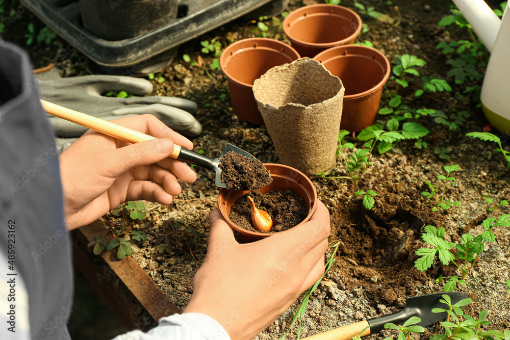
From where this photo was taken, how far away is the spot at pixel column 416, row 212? 0.503 m
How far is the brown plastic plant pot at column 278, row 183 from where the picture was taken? 0.483 m
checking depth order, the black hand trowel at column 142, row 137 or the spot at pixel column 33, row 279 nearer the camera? the spot at pixel column 33, row 279
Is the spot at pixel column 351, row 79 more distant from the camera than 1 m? no
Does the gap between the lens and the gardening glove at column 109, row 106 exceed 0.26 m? yes
